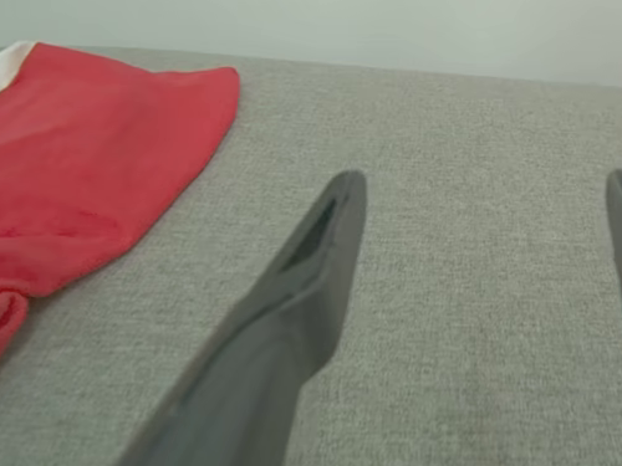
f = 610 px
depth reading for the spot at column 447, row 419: 17 centimetres
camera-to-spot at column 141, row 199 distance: 25 centimetres
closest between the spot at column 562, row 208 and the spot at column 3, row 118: the spot at column 562, row 208
